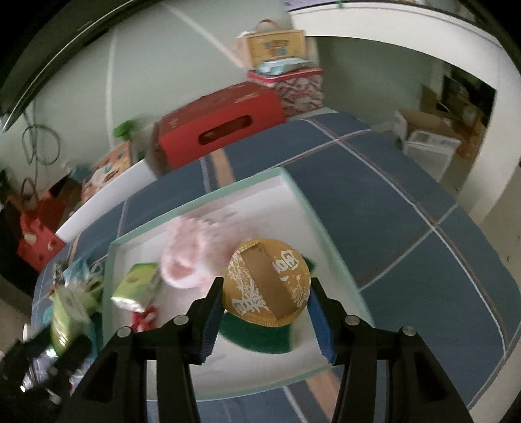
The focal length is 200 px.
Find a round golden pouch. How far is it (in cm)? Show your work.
Pixel: (266, 287)
Edges: (254, 323), (281, 241)
Size in the image = √((281 − 254)² + (323 − 241)²) = 86 px
Real size ≈ 4.8 cm
Distance from the camera = focal length × real size ÷ size in the image = 200 × 4.8 ÷ 86 = 11.2 cm
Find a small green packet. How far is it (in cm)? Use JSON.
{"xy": [134, 294], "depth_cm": 18.0}
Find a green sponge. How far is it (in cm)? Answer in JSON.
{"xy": [252, 336], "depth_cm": 14.7}
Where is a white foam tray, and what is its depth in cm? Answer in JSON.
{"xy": [268, 200], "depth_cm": 26.1}
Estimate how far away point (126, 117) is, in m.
0.50
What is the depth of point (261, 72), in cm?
47.5
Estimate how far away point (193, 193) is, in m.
0.32
